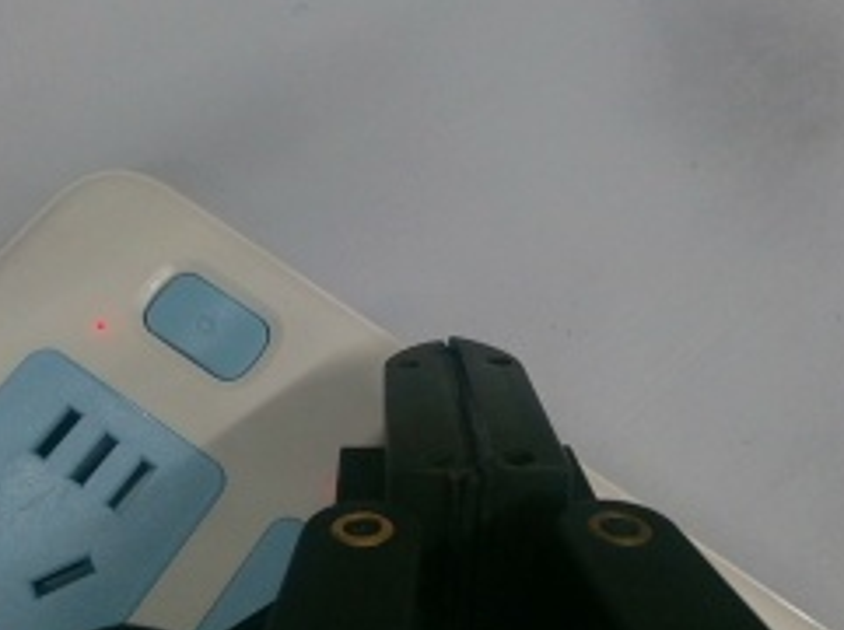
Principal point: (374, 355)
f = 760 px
**What translation vector, in mm, points from the camera to the power strip? Axes: x right, y down, z forward.**
(-42, 18, 102)

**position of the blue button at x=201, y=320 wrt camera, x right, y down, z forward, units mm?**
(-26, -5, 113)

